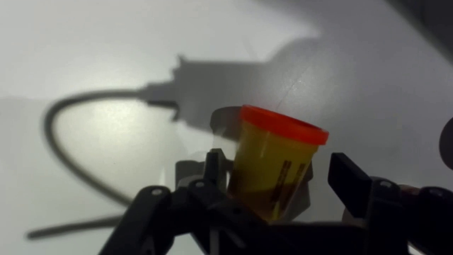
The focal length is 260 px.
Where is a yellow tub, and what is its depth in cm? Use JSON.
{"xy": [272, 156], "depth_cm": 13.0}
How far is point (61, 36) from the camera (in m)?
0.153
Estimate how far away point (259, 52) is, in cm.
17.3
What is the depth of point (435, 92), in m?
0.199
